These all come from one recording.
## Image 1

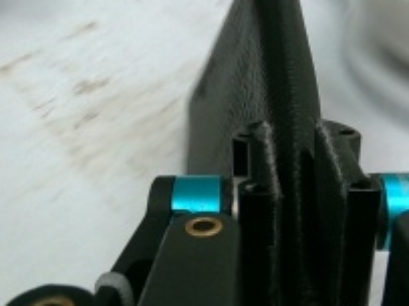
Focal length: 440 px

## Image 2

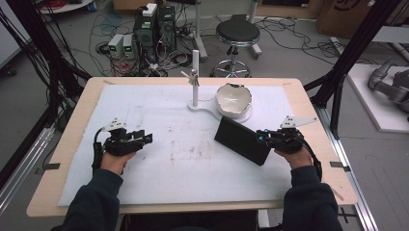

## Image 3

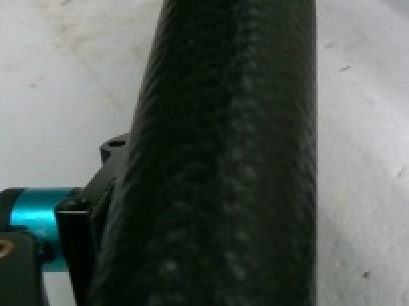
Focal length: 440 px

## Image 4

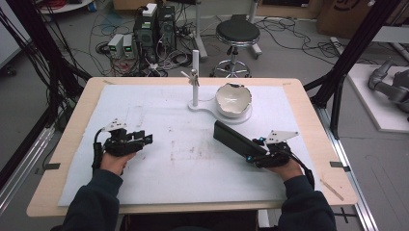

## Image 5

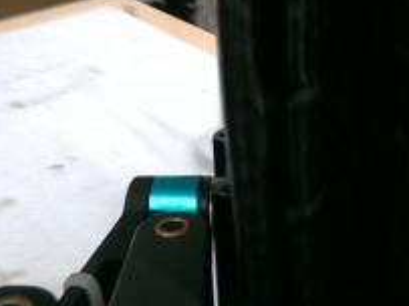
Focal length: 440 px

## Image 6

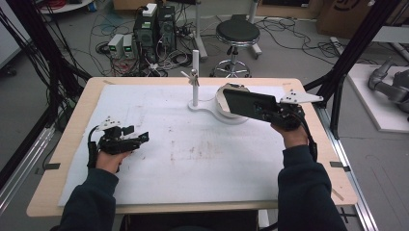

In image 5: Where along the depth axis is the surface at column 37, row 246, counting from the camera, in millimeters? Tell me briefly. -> 322 millimeters, roughly.
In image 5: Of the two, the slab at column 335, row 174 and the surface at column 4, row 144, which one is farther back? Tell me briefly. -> The surface at column 4, row 144.
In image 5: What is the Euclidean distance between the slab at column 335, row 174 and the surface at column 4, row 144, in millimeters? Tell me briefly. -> Roughly 417 millimeters.
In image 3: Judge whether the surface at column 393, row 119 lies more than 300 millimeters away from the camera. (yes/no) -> no
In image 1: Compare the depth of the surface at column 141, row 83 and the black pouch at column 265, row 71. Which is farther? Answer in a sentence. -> The surface at column 141, row 83 is further away.
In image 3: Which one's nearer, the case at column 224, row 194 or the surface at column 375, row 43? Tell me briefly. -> The case at column 224, row 194, it seems.
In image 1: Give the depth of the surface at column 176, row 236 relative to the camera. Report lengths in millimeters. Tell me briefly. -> Roughly 78 millimeters from the viewpoint.
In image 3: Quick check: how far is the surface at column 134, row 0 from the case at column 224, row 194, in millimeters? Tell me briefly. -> Looks like 170 millimeters.
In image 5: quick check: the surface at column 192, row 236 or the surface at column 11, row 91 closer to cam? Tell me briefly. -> the surface at column 192, row 236
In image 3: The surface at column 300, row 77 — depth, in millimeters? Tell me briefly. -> About 81 millimeters.
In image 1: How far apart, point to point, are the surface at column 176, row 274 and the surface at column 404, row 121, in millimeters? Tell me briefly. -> Roughly 190 millimeters in a straight line.
